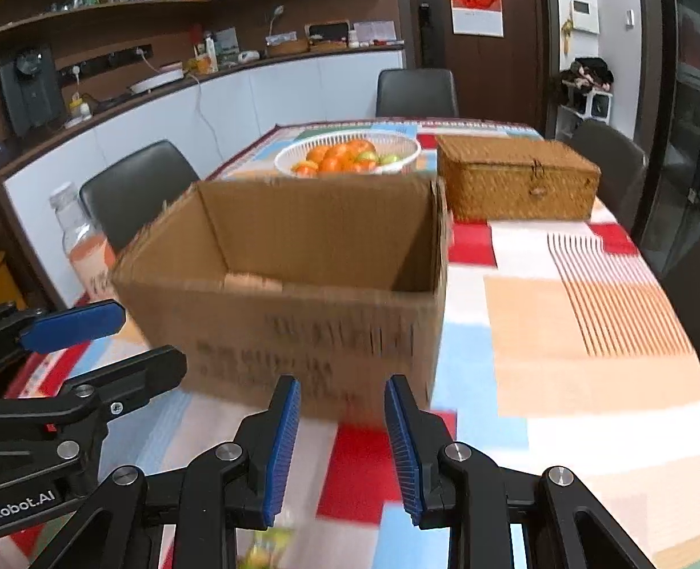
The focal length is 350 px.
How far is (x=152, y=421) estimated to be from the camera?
0.282m

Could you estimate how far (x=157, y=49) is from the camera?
4.827 feet

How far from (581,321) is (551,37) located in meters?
2.171

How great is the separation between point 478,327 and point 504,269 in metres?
0.109

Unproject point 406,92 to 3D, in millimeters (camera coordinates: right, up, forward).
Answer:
(272, 912, 1483)

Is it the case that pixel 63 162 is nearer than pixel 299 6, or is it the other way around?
pixel 63 162

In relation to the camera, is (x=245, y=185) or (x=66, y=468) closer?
(x=66, y=468)

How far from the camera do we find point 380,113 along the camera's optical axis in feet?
5.010

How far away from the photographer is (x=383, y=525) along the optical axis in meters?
0.204

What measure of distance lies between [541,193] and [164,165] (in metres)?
0.957

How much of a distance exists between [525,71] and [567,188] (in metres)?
2.040

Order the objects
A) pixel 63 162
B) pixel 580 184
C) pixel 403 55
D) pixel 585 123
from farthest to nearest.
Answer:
1. pixel 403 55
2. pixel 63 162
3. pixel 585 123
4. pixel 580 184

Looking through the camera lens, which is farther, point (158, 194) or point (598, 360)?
point (158, 194)

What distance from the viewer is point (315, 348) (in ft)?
0.660

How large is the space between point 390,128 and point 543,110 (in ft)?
5.399

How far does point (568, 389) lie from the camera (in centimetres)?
26.7

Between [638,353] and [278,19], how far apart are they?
2.400 meters

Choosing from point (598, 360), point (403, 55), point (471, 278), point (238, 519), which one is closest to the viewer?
point (238, 519)

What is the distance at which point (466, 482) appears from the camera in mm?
68

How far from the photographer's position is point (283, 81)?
177.5 cm

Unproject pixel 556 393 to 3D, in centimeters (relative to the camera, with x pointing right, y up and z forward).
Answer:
(18.6, -9.7, 26.7)

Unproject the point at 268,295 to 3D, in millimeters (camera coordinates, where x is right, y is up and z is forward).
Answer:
(-42, -5, 179)

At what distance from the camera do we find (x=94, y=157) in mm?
890
